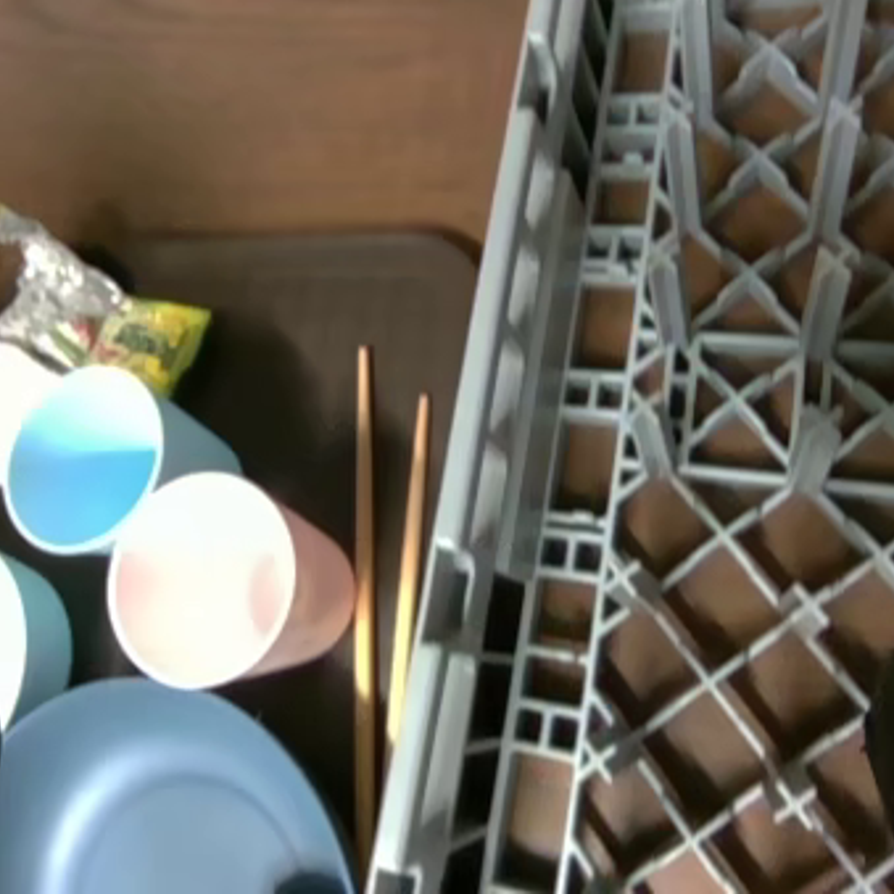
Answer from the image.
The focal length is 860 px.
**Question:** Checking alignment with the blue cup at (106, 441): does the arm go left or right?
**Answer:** Left!

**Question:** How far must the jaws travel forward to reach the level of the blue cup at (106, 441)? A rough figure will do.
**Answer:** 0.27 meters or so.

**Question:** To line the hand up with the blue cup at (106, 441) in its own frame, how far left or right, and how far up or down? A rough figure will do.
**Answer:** Move the gripper 0.15 meters left and 0.10 meters down.

